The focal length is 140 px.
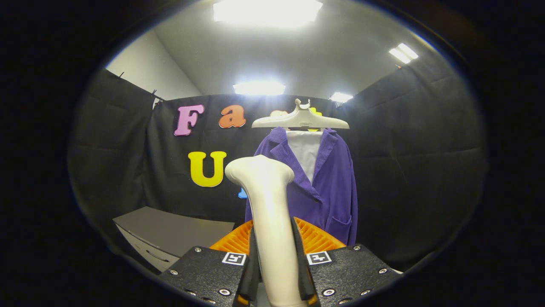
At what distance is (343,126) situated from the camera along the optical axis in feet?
1.683

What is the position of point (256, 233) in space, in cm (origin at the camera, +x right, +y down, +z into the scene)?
(-1.7, 7.4, 10.5)

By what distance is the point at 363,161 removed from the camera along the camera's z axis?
857 mm

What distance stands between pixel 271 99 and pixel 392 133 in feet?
3.300

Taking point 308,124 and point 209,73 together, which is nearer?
point 308,124

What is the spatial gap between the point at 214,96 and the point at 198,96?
6.19 inches

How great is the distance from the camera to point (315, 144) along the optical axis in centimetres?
47.2

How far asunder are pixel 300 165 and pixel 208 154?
2.609 ft

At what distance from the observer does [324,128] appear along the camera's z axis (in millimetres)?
499

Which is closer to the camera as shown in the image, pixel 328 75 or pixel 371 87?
pixel 371 87

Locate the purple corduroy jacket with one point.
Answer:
(328, 183)

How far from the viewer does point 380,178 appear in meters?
0.676

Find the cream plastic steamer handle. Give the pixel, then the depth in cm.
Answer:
[268, 213], 11.7 cm

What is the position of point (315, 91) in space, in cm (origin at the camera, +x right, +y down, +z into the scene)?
(94.2, -183.6, 287.9)

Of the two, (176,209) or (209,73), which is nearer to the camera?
(176,209)

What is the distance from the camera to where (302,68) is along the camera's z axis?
1.965 m

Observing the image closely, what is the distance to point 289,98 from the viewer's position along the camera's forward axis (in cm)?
117.5

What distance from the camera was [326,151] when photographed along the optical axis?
44.1 cm

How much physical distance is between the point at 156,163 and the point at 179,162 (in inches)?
8.60
